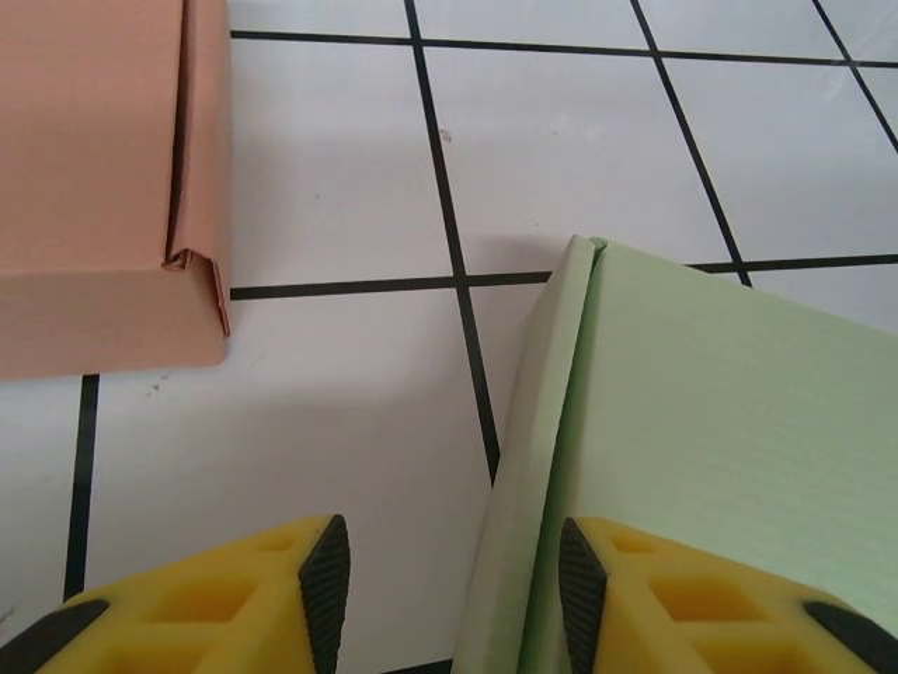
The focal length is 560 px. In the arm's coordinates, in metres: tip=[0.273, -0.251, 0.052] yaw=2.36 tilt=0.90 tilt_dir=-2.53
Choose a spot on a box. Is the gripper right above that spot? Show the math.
Box: pixel (117, 97)
Going straight down, the gripper lands at: (412, 556)
Gap right in the image ~ -0.075 m
Gap up in the image ~ 0.092 m
Image right, in the arm's axes = (cos(yaw), sin(yaw)) = (cos(2.36), sin(2.36)) = (-0.710, 0.704)
Image up, in the arm's axes = (-sin(yaw), cos(yaw)) = (-0.704, -0.710)
Move = gap right * image right + gap up * image up = -0.075 * (-0.710, 0.704) + 0.092 * (-0.704, -0.710) = (-0.012, -0.118) m
Target = tip + move = (0.273, -0.251) + (-0.012, -0.118) = (0.261, -0.369) m
Length of the move = sqrt((-0.012)**2 + (-0.118)**2) = 0.119 m
Lined up (within 0.02 m)? 0.119 >= 0.02, so no
